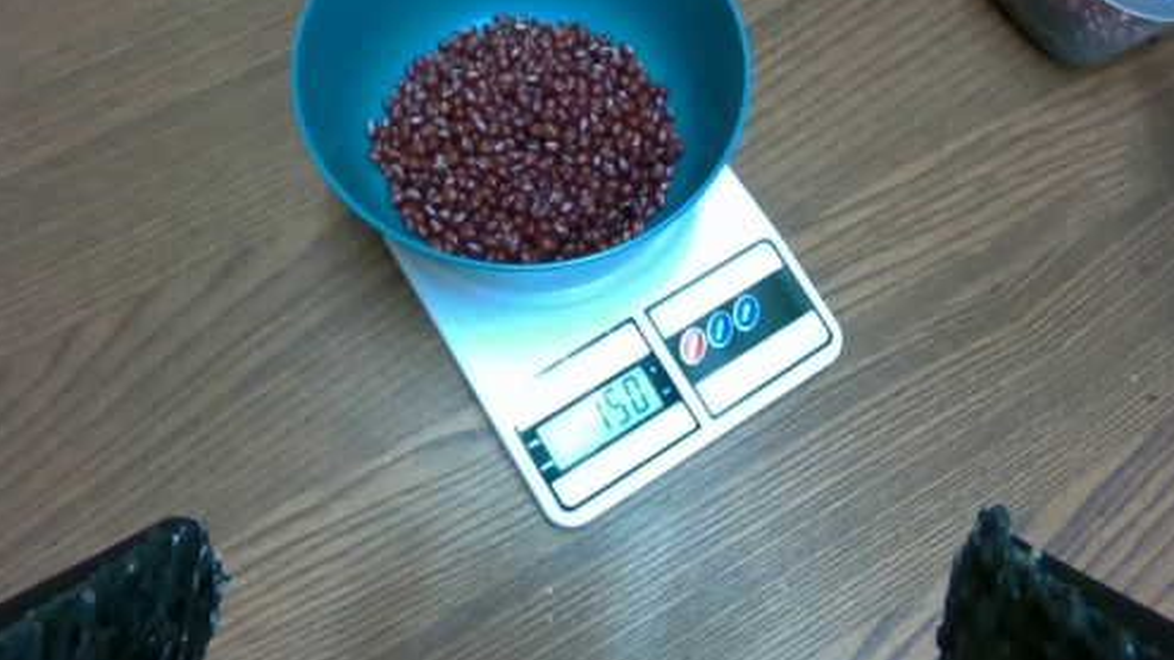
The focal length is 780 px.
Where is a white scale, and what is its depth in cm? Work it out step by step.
Location: (625, 363)
Opposite edges: (474, 393), (769, 222)
Apparent size = √((769 - 474)² + (393 - 222)²) = 341 px
Physical size ≈ 15.2 cm
Distance from the camera = focal length · physical size / apparent size = 780 · 15.2 / 341 = 34.8 cm
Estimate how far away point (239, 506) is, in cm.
32.4
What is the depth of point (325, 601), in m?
0.314
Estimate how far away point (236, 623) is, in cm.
31.0
